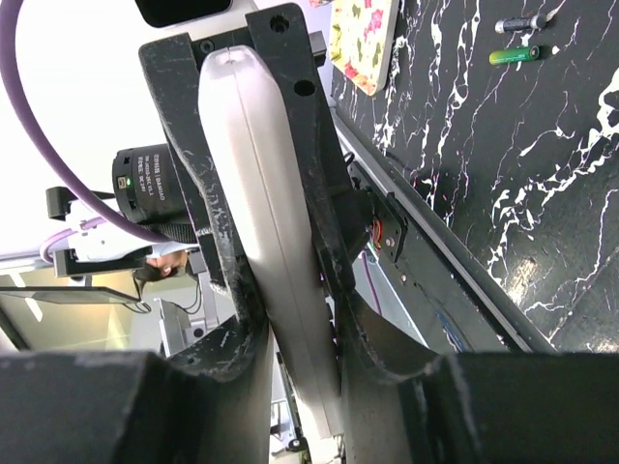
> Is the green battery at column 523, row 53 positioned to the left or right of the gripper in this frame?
right
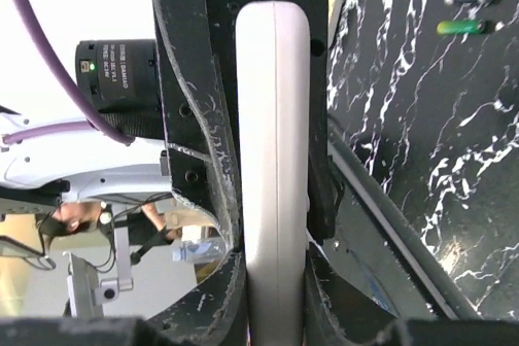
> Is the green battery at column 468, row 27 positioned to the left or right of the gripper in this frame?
right
